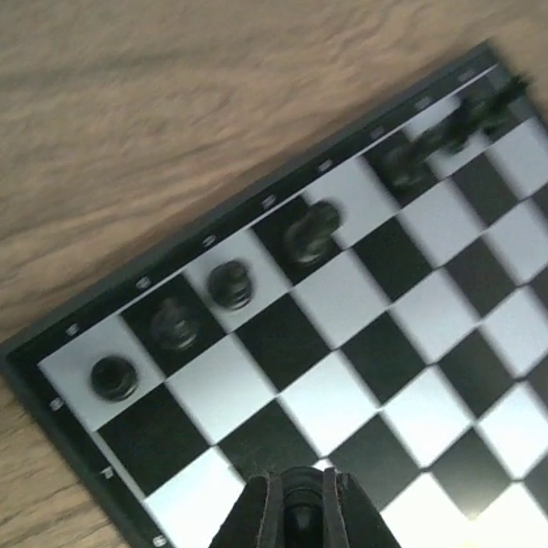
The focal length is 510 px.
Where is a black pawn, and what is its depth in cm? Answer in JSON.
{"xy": [230, 287], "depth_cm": 20.0}
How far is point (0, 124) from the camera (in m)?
0.216
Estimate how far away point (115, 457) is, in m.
0.190
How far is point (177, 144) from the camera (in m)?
0.233
